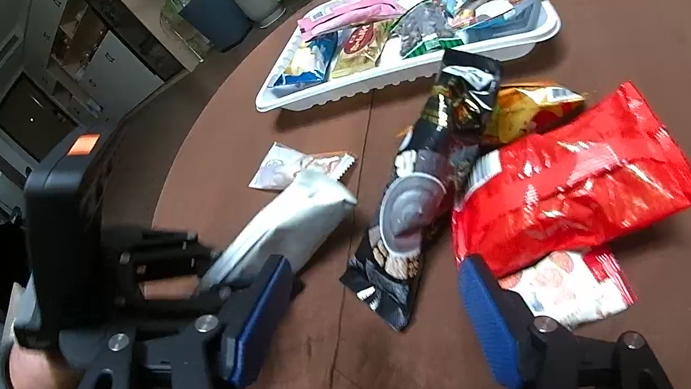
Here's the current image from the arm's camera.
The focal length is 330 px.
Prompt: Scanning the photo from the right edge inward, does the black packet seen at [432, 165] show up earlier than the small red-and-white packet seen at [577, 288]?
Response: no

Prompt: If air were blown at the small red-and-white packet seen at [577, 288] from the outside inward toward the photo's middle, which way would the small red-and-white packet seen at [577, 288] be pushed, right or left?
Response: left

